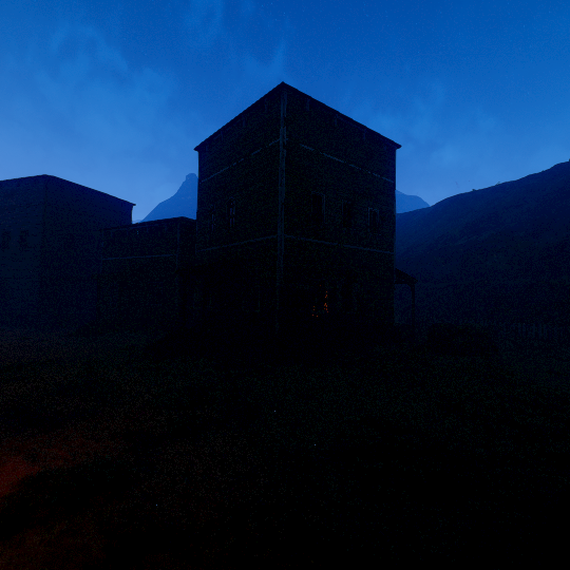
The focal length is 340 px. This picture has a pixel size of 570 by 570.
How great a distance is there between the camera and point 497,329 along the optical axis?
21538 mm

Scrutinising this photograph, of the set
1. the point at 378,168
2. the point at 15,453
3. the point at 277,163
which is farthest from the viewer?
the point at 378,168

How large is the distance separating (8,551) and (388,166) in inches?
763

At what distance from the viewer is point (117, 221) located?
31.5 meters

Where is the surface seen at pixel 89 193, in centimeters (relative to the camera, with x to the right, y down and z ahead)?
(-1638, -769, 2887)

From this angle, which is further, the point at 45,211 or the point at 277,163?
the point at 45,211

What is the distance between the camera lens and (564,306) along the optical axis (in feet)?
65.4

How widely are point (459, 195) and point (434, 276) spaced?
104 ft

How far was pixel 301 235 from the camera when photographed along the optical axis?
46.9ft

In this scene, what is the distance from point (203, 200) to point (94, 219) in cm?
1530

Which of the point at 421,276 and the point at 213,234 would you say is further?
the point at 421,276

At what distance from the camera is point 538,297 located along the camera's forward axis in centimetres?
2125

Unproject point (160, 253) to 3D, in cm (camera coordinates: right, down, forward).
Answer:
(-788, -201, 2184)

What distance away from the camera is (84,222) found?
93.7 ft

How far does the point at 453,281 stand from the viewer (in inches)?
1312

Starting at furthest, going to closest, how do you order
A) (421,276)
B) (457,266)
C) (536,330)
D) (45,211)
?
(421,276) > (457,266) > (45,211) > (536,330)

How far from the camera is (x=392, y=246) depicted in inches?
725

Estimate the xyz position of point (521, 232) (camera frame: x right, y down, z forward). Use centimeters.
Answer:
(2425, -537, 3349)

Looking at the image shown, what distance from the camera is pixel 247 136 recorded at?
15.8 m

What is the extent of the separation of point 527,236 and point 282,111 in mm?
30162

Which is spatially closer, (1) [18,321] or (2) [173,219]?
(2) [173,219]

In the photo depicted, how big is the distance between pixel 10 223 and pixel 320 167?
25679mm

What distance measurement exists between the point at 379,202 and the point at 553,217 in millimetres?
26952
